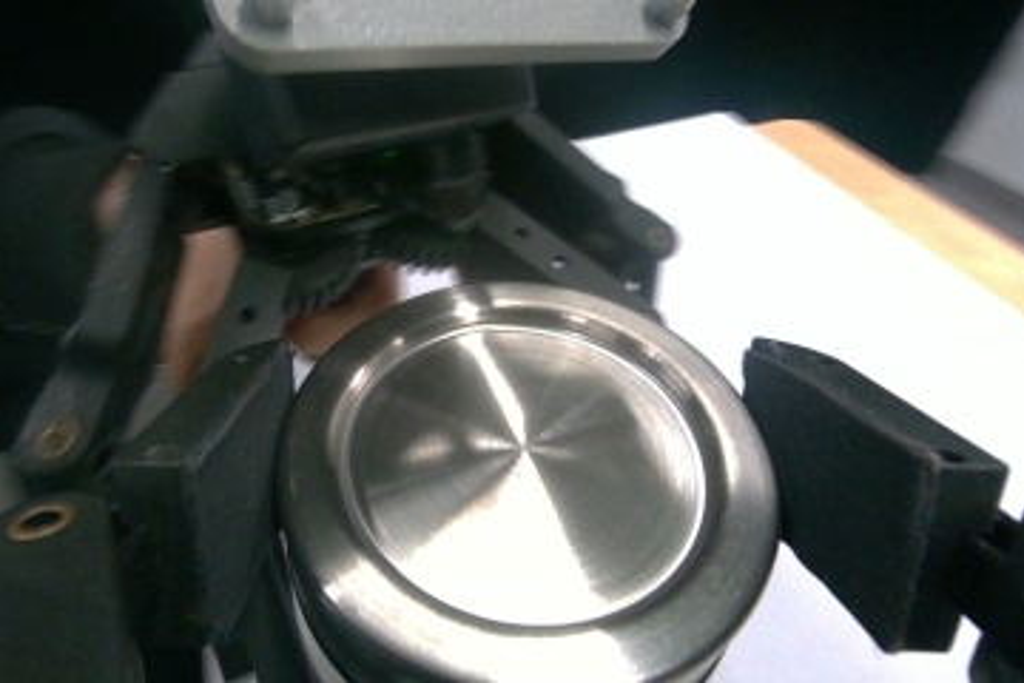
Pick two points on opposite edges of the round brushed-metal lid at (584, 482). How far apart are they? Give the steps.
Physical span ~ 6.2 cm
Edge pixels: (283, 482), (772, 482)
Apparent span = 772 - 283 = 489 px
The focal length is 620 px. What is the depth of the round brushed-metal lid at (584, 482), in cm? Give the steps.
Distance from the camera = focal length * physical span / apparent span = 620 * 6.2 / 489 = 7.9 cm
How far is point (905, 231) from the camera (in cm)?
48.5
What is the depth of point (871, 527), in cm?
7.2
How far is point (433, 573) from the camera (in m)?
0.07
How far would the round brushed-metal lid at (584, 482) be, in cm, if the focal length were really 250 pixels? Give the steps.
Distance from the camera = focal length * physical span / apparent span = 250 * 6.2 / 489 = 3.2 cm
